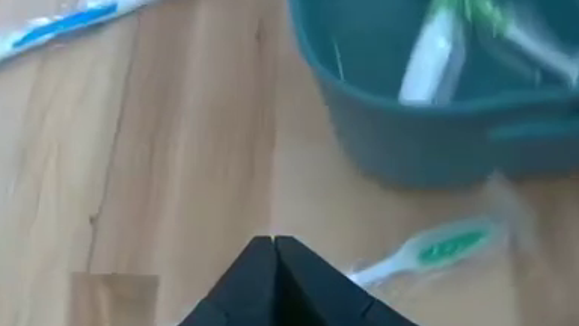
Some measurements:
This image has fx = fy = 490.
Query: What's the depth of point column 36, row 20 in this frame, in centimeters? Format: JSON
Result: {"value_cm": 26.5}
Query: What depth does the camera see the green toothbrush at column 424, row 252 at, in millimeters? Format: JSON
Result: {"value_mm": 187}
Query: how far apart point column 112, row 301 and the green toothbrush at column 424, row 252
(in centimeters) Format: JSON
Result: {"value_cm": 12.3}
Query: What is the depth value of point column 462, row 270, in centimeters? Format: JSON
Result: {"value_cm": 18.3}
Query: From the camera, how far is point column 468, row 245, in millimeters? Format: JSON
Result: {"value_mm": 187}
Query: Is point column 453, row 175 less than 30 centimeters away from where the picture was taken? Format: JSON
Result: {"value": true}
